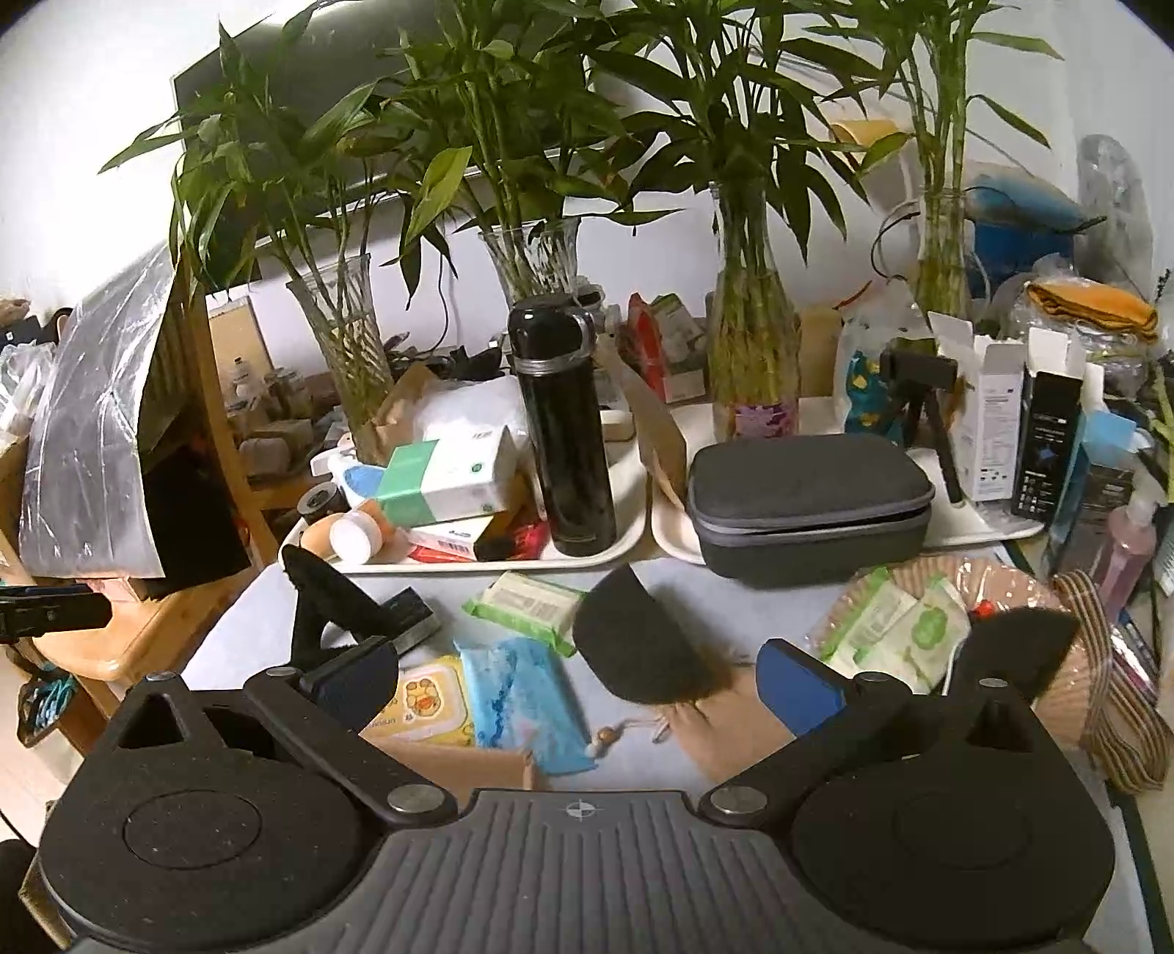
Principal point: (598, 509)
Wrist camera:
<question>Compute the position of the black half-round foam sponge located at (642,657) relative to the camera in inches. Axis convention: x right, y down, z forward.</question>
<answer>(1.6, 3.9, 14.2)</answer>
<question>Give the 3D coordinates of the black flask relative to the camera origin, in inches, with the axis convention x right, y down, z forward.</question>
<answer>(-0.9, -5.3, 16.0)</answer>
